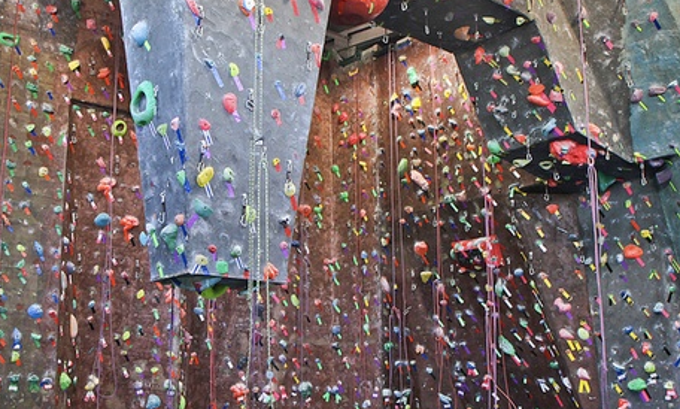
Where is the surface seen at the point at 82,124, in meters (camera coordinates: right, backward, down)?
(-2.46, -7.54, -0.76)

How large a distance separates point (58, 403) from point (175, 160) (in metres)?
4.04

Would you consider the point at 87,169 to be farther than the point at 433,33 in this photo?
Yes

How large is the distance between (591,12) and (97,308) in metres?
4.99

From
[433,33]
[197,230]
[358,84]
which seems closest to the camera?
[197,230]

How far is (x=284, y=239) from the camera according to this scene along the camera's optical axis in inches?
159

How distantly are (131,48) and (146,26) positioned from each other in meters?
0.16

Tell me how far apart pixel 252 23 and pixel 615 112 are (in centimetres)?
362

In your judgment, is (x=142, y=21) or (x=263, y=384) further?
(x=263, y=384)

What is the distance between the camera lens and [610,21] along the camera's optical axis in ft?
21.5

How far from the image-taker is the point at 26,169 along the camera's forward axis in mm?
6825

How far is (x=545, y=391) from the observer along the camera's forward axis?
7.47m

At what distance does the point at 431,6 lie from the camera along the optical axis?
18.7ft

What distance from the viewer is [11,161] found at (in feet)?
22.2

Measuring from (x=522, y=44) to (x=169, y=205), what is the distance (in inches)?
132

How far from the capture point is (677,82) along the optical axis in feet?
20.8

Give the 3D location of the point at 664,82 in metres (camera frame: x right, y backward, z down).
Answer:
(2.53, -6.40, -0.95)

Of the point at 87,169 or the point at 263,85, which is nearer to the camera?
the point at 263,85

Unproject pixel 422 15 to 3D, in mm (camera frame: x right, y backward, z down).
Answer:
(592, -5821, -1356)

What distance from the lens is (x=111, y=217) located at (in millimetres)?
7504

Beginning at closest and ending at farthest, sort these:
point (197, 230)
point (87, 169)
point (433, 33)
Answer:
point (197, 230) < point (433, 33) < point (87, 169)

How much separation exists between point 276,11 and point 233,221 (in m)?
1.18

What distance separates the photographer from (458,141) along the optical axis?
7943 mm
